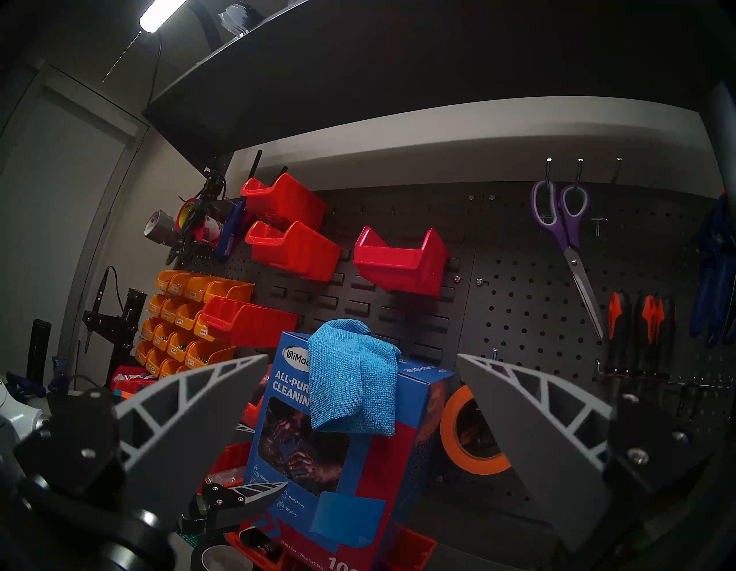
1. Say which is more distant from the camera: the spot at (139, 147) or the orange tape roll @ (469, 434).
the spot at (139, 147)
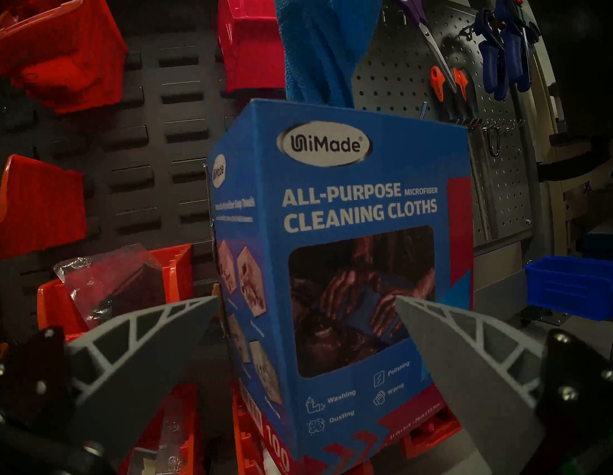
2. Say which is more distant from the camera: the spot at (478, 198) or the box @ (354, 198).
the spot at (478, 198)
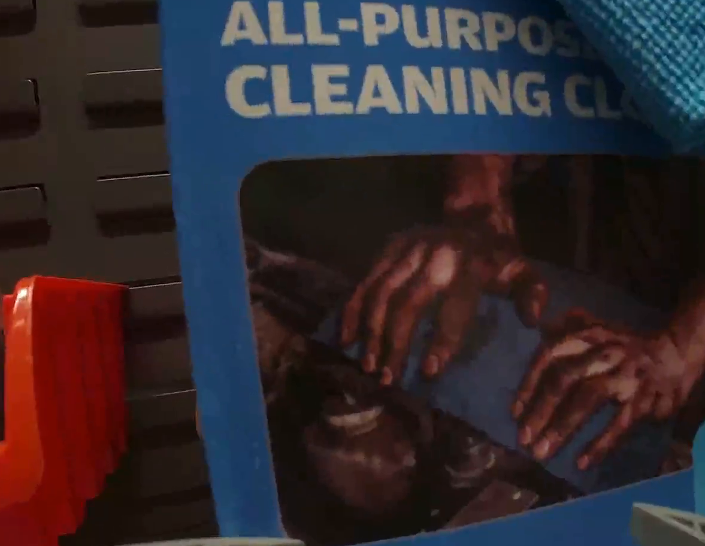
3. Say which is more distant from the camera: the upright blue cleaning-cloth box @ (423, 90) or the spot at (52, 246).
the spot at (52, 246)
